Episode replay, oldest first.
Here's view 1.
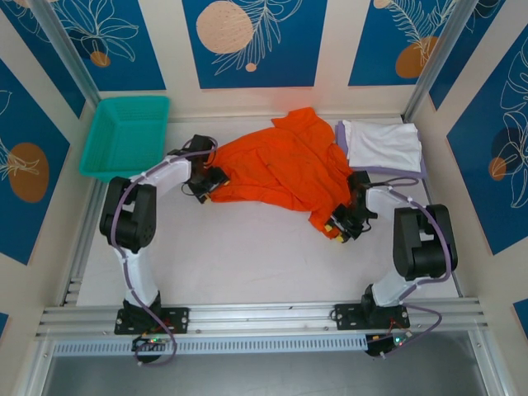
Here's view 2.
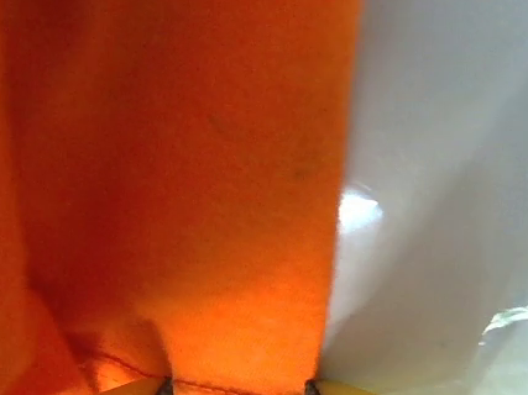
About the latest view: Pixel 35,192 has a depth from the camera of 3.1in.
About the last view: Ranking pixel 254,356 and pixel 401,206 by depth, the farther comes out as pixel 254,356.
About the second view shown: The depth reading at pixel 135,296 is 3.4in.
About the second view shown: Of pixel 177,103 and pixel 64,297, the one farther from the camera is pixel 64,297.
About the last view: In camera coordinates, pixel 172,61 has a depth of 2.6in.
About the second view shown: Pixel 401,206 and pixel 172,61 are 1.5in apart.
